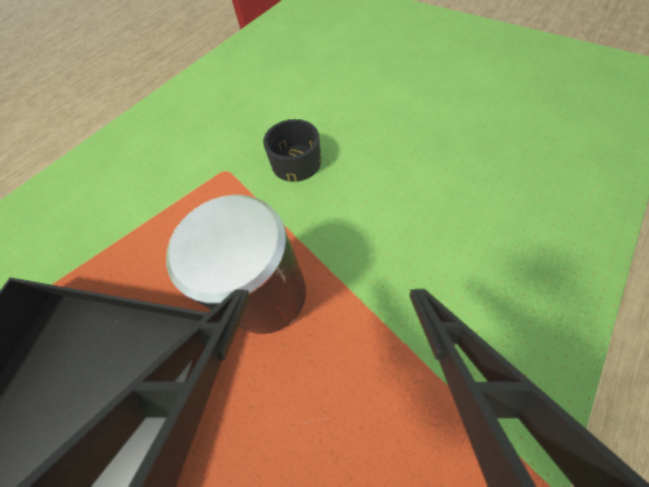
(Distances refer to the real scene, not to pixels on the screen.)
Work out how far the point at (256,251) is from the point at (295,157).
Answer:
around 0.16m
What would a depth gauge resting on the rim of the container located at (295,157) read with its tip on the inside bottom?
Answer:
around 0.03m
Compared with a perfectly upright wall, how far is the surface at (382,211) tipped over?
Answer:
around 90 deg
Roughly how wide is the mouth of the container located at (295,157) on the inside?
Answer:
around 0.05m
